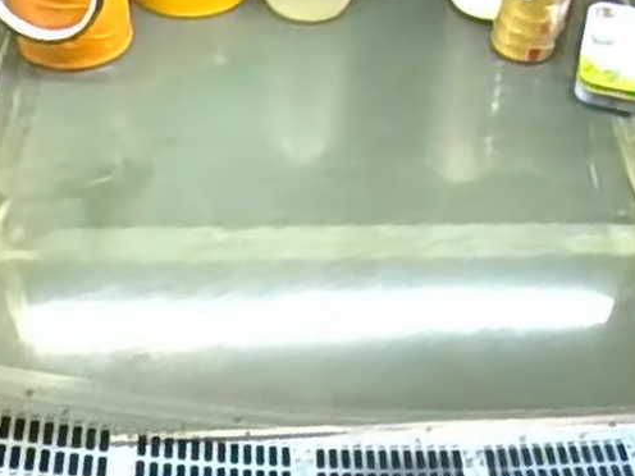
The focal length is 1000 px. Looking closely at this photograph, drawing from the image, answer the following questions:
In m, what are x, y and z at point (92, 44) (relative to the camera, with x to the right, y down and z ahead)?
(-0.157, -0.136, 0.708)

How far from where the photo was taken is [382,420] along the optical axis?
523mm

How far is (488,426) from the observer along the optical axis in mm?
525

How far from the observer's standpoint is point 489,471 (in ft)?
1.663

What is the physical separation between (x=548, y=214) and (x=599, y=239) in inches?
1.50

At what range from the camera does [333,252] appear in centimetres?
60.0

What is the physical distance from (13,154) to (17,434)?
10.17 inches

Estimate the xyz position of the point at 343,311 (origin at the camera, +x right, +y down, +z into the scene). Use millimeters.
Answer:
(15, 42, 571)

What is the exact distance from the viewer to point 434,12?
793 millimetres

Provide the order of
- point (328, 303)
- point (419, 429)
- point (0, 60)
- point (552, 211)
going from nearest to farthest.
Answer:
point (419, 429) → point (328, 303) → point (552, 211) → point (0, 60)

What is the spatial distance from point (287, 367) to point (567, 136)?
0.277m

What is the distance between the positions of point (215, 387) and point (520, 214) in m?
0.225

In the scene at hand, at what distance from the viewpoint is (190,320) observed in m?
0.571

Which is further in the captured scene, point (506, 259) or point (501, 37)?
point (501, 37)

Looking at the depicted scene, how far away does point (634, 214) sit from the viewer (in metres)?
0.639

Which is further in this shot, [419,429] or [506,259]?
[506,259]

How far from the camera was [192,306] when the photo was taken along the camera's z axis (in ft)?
1.896

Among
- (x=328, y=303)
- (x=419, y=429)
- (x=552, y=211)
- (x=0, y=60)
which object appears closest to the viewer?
(x=419, y=429)

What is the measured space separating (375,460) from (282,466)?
0.048 metres

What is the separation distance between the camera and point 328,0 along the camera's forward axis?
2.477 ft

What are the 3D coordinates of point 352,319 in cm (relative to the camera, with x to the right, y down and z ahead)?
(2.0, 4.6, 56.8)

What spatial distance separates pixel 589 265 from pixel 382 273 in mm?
124

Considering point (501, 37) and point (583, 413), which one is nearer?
point (583, 413)
